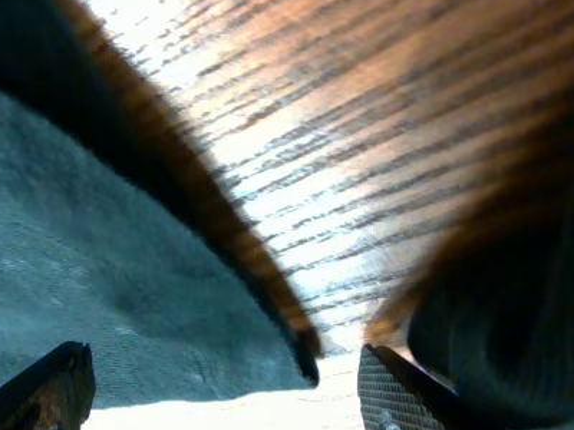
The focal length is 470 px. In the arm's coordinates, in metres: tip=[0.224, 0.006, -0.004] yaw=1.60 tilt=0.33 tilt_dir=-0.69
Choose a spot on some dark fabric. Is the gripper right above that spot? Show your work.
Dark fabric: at (556, 340)
Going straight down, the gripper lands at: (230, 342)
Gap right in the picture ≈ 0.047 m
Gap up in the picture ≈ 0.032 m
Picture right, in the arm's axes = (cos(yaw), sin(yaw)) = (cos(1.60), sin(1.60)) = (-0.029, 1.000)
Picture up, in the arm's axes = (-sin(yaw), cos(yaw)) = (-1.000, -0.029)
Move = gap right × picture right + gap up × picture up = 0.047 × (-0.029, 1.000) + 0.032 × (-1.000, -0.029) = (-0.033, 0.046) m
Target = tip + move = (0.224, 0.006) + (-0.033, 0.046) = (0.191, 0.052) m
Distance to move = √((-0.033)² + 0.046²) = 0.057 m
Lined up (within 0.02 m)? 0.057 ≥ 0.02, so no
